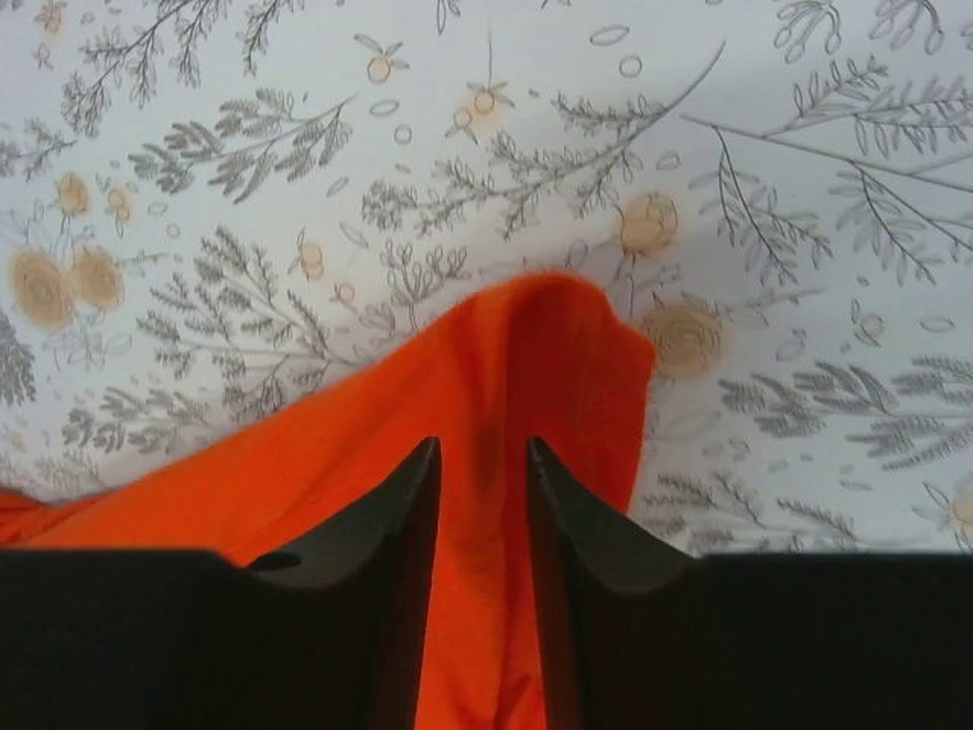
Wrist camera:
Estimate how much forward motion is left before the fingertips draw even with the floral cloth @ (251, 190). About 0.125 m.
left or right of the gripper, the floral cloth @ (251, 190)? Left.
